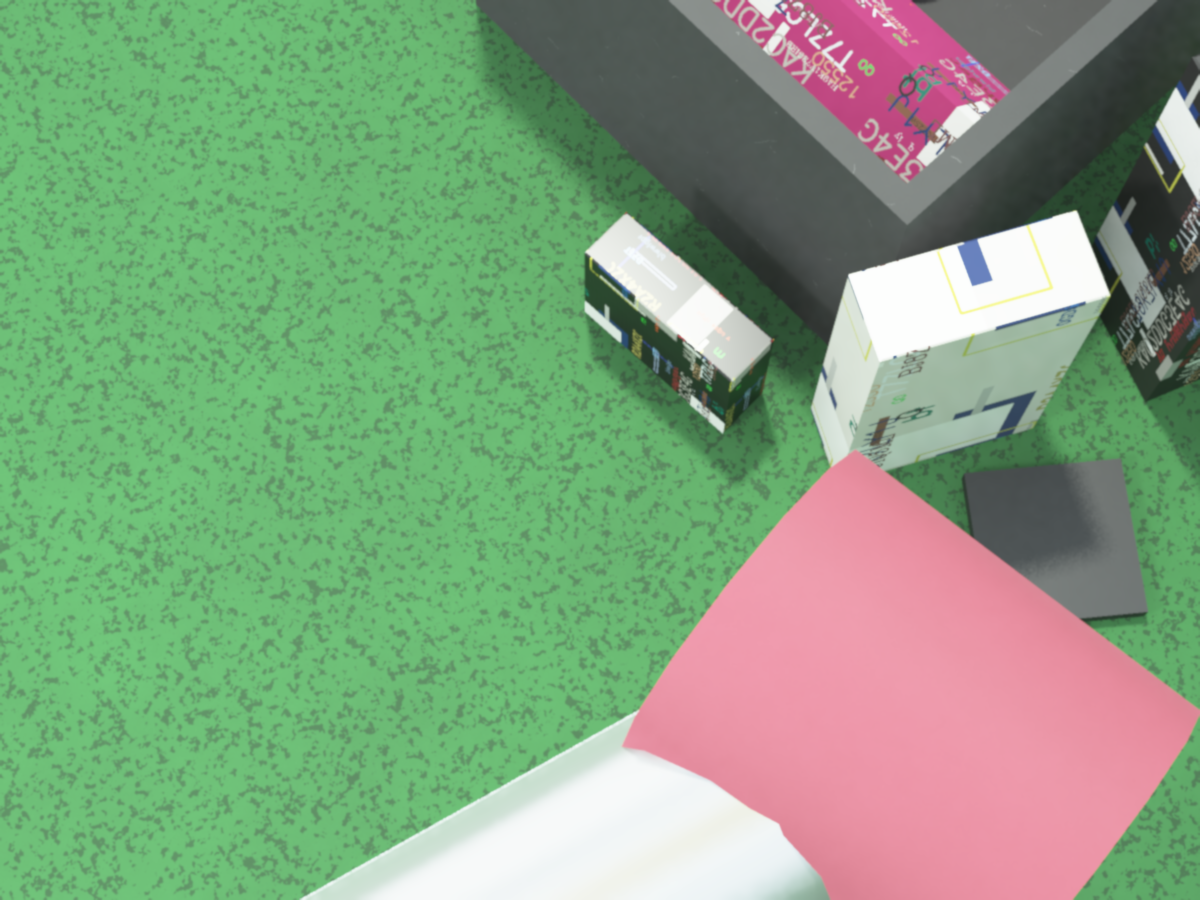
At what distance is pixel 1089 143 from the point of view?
102.2 centimetres

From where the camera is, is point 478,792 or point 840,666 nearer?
point 840,666

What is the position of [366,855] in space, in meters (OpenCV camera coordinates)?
(-0.100, 0.173, 0.961)

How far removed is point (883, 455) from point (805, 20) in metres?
0.19

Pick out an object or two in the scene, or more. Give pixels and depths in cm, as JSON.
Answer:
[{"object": "tile", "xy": [1063, 533], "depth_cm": 99.7}]

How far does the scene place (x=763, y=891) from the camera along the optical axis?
43.0 centimetres

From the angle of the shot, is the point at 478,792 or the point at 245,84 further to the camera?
the point at 245,84

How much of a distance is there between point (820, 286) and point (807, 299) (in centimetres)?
2.5

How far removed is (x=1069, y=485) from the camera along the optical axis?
1004 millimetres

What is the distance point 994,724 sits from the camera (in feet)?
1.35

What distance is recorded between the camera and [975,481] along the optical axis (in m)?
1.00

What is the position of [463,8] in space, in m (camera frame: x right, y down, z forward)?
(-0.066, -0.213, 1.086)

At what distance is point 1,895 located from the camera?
0.95m

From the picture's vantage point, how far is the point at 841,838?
420 millimetres

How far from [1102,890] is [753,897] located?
567mm

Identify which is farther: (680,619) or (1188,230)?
(680,619)

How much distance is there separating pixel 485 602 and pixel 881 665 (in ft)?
1.93

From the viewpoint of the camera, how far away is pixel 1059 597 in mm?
988
